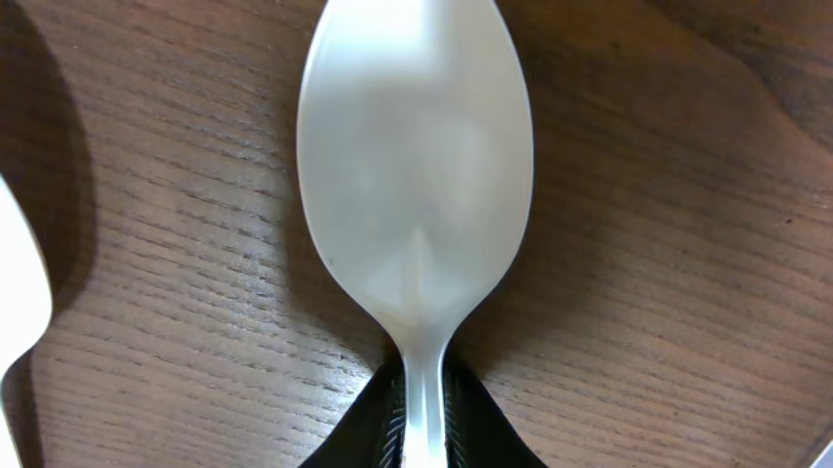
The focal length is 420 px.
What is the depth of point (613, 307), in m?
0.091
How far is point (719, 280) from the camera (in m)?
0.089
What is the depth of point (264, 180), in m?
0.080
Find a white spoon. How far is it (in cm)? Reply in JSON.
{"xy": [400, 193], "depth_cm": 7.3}
